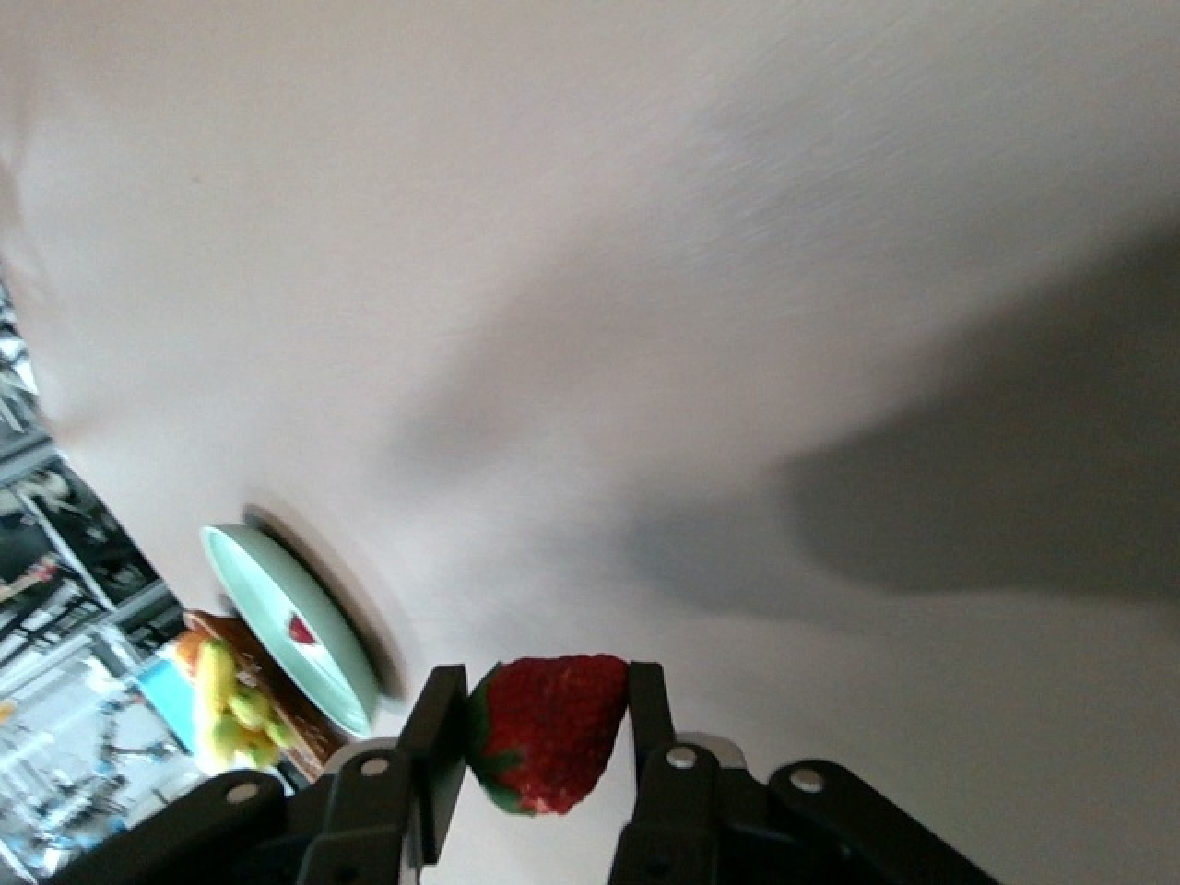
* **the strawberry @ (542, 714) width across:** 0.028 m
